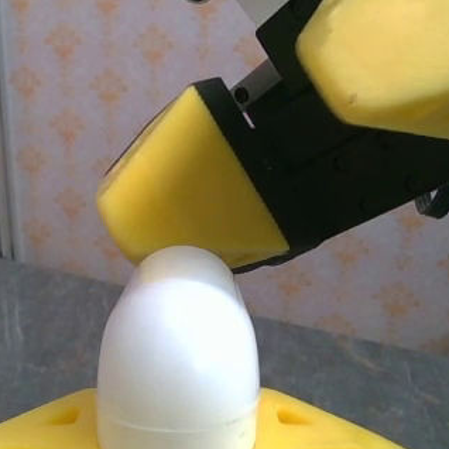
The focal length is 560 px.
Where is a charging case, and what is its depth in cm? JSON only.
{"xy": [177, 384], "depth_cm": 6.3}
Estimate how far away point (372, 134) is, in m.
0.159
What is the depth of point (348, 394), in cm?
60.1
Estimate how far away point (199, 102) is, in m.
0.162
